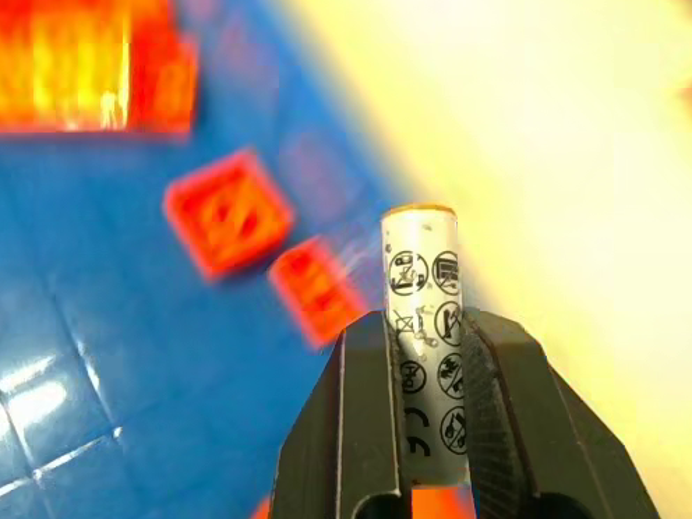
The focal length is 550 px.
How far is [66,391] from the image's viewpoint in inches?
6.76

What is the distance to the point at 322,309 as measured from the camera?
191mm

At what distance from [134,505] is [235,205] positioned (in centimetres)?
10.2

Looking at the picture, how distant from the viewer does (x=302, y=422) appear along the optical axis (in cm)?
7.0

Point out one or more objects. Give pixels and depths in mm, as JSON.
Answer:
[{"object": "battery", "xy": [420, 320], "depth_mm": 94}]

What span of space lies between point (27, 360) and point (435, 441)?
14.5 centimetres

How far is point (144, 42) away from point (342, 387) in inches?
7.48

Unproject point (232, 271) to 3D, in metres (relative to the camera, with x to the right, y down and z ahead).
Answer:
(-0.039, 0.004, 0.193)

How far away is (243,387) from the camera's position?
18.0 cm

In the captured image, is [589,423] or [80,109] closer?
[589,423]

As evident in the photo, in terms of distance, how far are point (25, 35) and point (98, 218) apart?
0.245 ft

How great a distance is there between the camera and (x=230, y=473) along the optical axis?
16.8cm

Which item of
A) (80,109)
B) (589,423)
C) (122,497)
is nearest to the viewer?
(589,423)

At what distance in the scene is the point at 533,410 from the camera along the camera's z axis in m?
0.066

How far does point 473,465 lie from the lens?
7.9cm

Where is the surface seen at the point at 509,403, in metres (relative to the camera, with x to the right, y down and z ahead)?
(0.020, 0.018, 0.067)

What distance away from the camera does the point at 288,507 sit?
0.193 feet

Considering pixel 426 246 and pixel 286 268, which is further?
pixel 286 268
